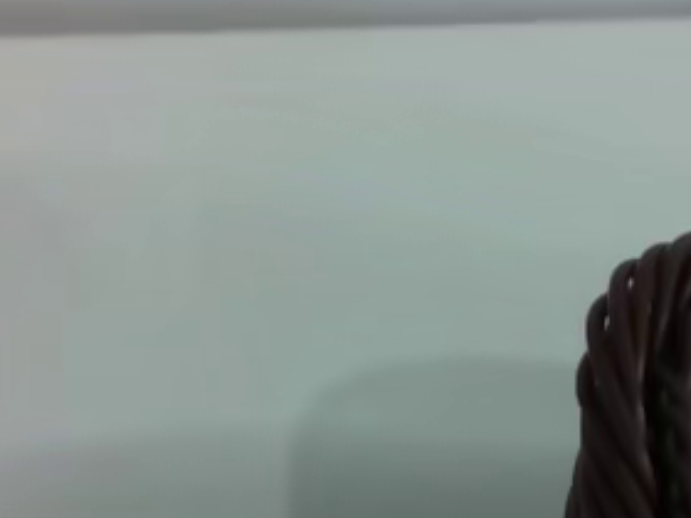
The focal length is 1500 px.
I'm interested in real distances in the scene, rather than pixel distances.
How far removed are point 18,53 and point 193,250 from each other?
7.2cm

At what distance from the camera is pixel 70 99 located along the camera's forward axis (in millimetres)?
395

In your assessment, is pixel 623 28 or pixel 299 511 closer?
pixel 299 511

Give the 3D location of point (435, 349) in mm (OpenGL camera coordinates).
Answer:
(23, -23, -379)

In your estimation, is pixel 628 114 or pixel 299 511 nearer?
pixel 299 511

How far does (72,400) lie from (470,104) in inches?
5.83

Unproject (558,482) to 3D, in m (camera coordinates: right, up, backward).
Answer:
(0.053, -0.055, -0.366)

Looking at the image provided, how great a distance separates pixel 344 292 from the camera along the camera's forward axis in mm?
382

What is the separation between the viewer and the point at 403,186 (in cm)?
40.6

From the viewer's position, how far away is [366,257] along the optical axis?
39.0 cm

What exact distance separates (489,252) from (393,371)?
0.05 metres

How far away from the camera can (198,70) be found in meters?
0.41

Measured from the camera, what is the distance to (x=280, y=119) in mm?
408

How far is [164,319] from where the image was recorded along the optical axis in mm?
365

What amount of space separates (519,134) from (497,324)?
0.07 metres

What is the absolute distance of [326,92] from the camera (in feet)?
1.37

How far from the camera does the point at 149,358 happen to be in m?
0.36

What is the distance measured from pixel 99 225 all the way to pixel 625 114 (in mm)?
160

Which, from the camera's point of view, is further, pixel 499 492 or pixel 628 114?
pixel 628 114

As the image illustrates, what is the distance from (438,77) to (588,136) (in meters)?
0.05

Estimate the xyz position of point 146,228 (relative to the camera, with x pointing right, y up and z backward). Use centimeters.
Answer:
(-5.0, 0.8, -37.9)
